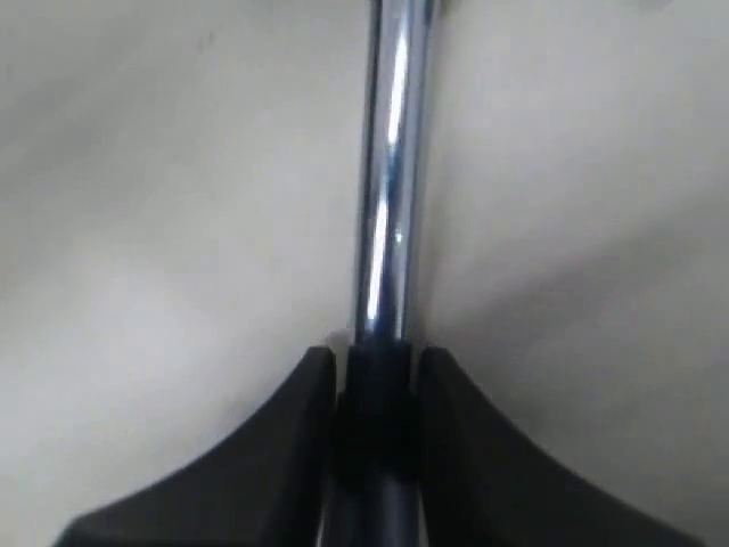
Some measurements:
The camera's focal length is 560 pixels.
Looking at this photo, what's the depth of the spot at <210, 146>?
Approximately 0.125 m
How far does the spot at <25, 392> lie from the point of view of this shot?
Approximately 0.142 m
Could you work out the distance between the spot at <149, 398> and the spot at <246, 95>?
Approximately 0.075 m
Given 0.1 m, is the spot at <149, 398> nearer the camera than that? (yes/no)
No
